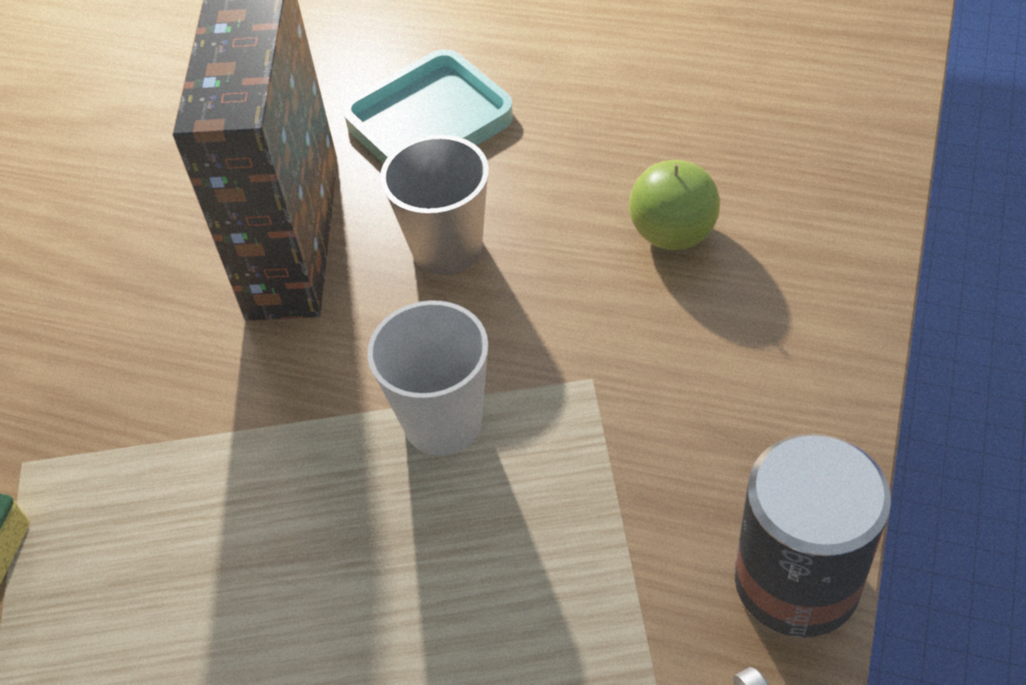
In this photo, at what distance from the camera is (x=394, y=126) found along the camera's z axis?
1.006 m

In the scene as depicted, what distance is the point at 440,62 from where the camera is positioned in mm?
1041

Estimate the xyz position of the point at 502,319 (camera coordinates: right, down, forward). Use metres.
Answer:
(-0.008, -0.016, 0.882)

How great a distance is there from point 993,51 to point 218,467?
1594mm

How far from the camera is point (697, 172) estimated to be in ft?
2.877

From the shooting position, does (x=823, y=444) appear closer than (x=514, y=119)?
Yes

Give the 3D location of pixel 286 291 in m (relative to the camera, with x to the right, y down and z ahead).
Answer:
(-0.158, -0.036, 0.871)

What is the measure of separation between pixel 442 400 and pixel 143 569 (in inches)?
8.64

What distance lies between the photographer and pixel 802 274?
887 millimetres

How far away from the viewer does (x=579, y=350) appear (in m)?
0.860

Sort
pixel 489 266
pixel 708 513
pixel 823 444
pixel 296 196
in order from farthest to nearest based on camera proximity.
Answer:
1. pixel 489 266
2. pixel 296 196
3. pixel 708 513
4. pixel 823 444

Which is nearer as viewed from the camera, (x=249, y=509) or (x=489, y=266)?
(x=249, y=509)

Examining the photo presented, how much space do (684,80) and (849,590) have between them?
1.602 feet

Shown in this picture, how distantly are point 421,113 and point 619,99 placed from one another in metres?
0.161

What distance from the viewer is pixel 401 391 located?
0.748 metres

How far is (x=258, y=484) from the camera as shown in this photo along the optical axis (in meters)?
0.813

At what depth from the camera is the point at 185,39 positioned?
109.7 cm
